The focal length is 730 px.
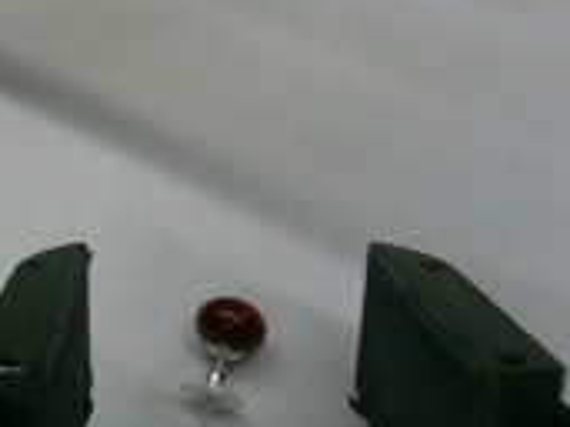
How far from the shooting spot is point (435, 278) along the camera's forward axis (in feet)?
0.290

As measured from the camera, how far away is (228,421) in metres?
0.114

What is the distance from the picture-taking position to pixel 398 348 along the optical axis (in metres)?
0.087

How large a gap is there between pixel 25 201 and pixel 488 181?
8.7cm

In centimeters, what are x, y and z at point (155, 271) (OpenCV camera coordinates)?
(-2.3, 1.0, 12.8)

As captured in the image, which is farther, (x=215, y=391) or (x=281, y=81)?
(x=281, y=81)

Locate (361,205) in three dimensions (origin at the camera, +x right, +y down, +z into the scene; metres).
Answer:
(0.013, -0.001, 0.136)

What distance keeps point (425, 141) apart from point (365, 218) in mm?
21

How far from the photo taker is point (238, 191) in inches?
5.39

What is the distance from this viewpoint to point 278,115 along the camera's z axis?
14.7 cm

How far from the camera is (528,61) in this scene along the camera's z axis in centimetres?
15.3

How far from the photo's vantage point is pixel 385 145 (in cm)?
14.3

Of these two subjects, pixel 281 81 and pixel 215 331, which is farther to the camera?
pixel 281 81

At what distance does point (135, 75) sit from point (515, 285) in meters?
0.085

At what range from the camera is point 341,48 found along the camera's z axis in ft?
0.511

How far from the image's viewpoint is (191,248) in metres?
0.131

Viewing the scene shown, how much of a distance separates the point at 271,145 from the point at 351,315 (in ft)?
0.125

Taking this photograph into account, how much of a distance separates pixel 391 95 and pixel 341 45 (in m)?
0.016

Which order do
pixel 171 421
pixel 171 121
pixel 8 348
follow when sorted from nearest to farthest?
1. pixel 8 348
2. pixel 171 421
3. pixel 171 121

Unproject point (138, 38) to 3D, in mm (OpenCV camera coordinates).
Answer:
(-32, -38, 158)

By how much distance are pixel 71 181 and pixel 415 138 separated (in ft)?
0.217

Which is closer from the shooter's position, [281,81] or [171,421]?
[171,421]

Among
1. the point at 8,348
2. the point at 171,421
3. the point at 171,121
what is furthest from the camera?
the point at 171,121
